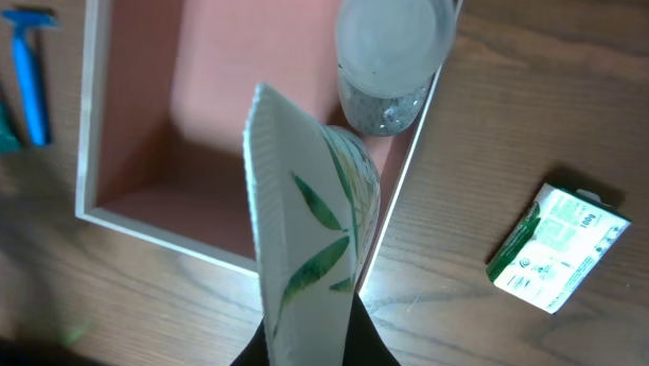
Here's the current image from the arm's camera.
Camera-to-spot at [0, 186] range, in centimetres? No need to be exact.
Answer:
33
I'd like to know which is nearer the camera: the spot at [139, 67] or the spot at [40, 258].
Answer:
spot at [139, 67]
The spot at [87, 54] is how far from the spot at [139, 67], in centimetres? No need to be exact.
Answer:
4
